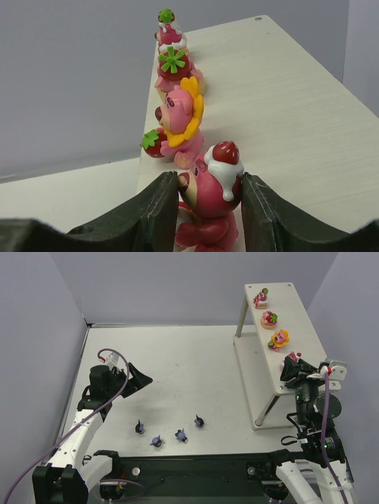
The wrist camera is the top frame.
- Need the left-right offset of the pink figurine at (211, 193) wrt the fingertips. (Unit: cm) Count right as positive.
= 0.3
